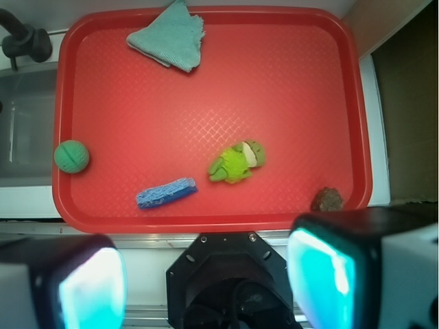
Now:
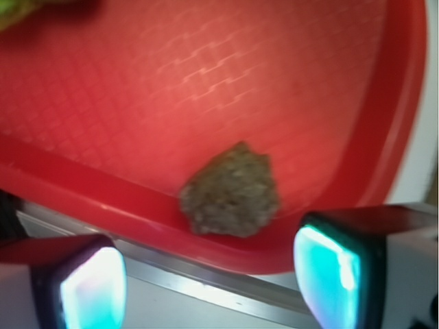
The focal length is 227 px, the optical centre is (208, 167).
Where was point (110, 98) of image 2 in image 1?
[279, 188]
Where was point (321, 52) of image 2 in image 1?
[337, 147]
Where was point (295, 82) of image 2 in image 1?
[333, 160]
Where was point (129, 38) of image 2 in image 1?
[278, 167]
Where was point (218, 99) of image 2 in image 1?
[312, 175]
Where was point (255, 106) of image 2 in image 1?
[324, 172]
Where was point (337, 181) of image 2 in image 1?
[362, 185]
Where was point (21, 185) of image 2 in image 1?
[268, 227]
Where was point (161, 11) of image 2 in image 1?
[284, 155]
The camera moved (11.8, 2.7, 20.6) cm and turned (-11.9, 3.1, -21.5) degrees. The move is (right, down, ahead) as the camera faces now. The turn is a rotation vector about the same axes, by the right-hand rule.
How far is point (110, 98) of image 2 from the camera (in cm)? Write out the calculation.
In image 1: (279, 188)
Lens distortion: small
With the camera's turn undone = (279, 188) rotated by (11.9, -3.1, 21.5) degrees = (262, 164)
Shift in x = 262 − 110 = 152 px
Pixels from centre = 262 − 208 = 54 px
Depth = (focal length × move right − pixels from centre × move ahead) / shift = (227 × 11.8 − 54 × 20.6) / 152 = (2678.6 − 1112.4) / 152 = 1566.2 / 152 = 10.3 cm
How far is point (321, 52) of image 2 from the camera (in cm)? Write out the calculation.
In image 1: (337, 147)
Lens distortion: too large to triangulate
Estimated depth ≈ 10.2 cm
